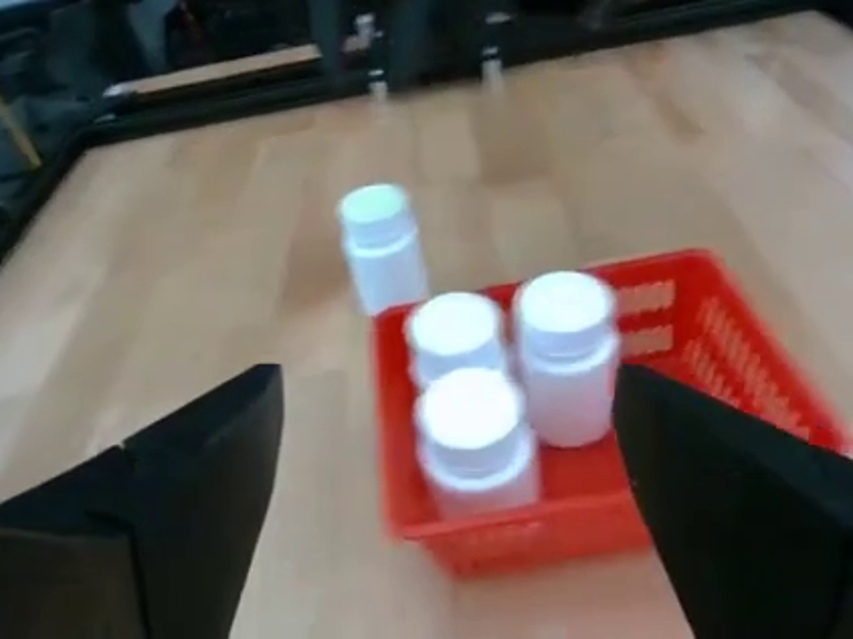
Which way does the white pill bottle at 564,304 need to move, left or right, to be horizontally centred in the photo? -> left
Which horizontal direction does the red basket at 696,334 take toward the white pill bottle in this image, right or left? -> left
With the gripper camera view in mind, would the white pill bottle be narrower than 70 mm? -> Yes.
